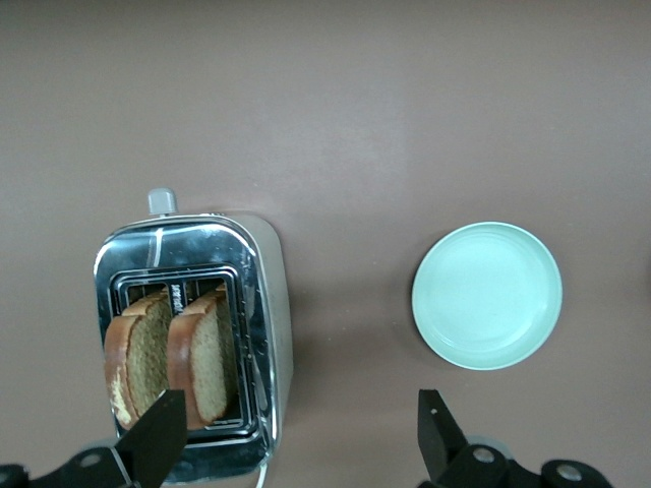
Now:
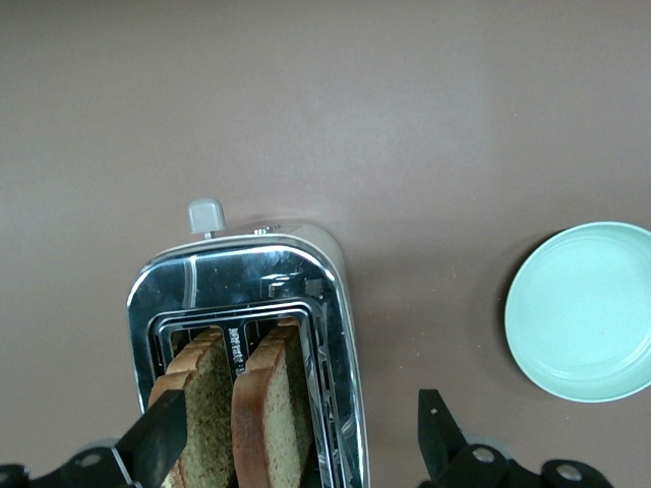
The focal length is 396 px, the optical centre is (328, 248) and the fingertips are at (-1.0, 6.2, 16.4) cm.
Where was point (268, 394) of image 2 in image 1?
[196, 331]
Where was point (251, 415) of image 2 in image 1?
[182, 343]
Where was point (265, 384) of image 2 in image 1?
[195, 323]
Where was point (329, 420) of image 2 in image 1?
[247, 359]
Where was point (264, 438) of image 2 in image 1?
[191, 361]
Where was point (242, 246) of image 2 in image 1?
[184, 223]
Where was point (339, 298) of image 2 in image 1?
[257, 265]
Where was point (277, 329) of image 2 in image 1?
[213, 291]
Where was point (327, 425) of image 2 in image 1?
[246, 364]
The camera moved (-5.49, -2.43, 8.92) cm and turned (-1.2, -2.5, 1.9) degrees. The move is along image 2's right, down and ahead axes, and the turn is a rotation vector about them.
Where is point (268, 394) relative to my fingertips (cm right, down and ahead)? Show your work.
Match in image 1: (196, 331)
Lens distortion: small
Corrected for the turn = (196, 331) rotated by (1.2, 2.5, -1.9) degrees = (218, 325)
Disparity in y = 325 − 394 = -69 px
Pixels from centre = 325 − 248 = 77 px
Depth = (focal length × move down − pixels from centre × move ahead) ÷ disparity = (396 × (-2.43) − 77 × 8.92) ÷ (-69) = (-962.28 − 686.84) ÷ (-69) = -1649.12 ÷ (-69) = 23.9 cm
Right of the camera = (x − centre x) × depth ÷ focal length = (268 − 328) × 23.9 ÷ 396 = -3.6 cm
Down from the camera = (y − centre y) × depth ÷ focal length = (394 − 248) × 23.9 ÷ 396 = 8.8 cm
Offset = (right, down, depth) − fingertips = (-3.6, 8.8, 23.9) − (-1.0, 6.2, 16.4) = (-2.6, 2.6, 7.5) cm
Between the fingers? no
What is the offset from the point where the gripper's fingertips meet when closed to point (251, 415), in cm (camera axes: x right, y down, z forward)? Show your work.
Match in image 1: (182, 343)
Lens distortion: small
Corrected for the turn = (182, 343) rotated by (1.2, 2.5, -1.9) degrees = (205, 337)
Disparity in y = 337 − 415 = -78 px
Pixels from centre = 337 − 248 = 89 px
Depth = (focal length × move down − pixels from centre × move ahead) ÷ disparity = (396 × (-2.43) − 89 × 8.92) ÷ (-78) = (-962.28 − 793.88) ÷ (-78) = -1756.16 ÷ (-78) = 22.5 cm
Right of the camera = (x − centre x) × depth ÷ focal length = (251 − 328) × 22.5 ÷ 396 = -4.4 cm
Down from the camera = (y − centre y) × depth ÷ focal length = (415 − 248) × 22.5 ÷ 396 = 9.5 cm
Offset = (right, down, depth) − fingertips = (-4.4, 9.5, 22.5) − (-1.0, 6.2, 16.4) = (-3.4, 3.3, 6.1) cm
Between the fingers? no
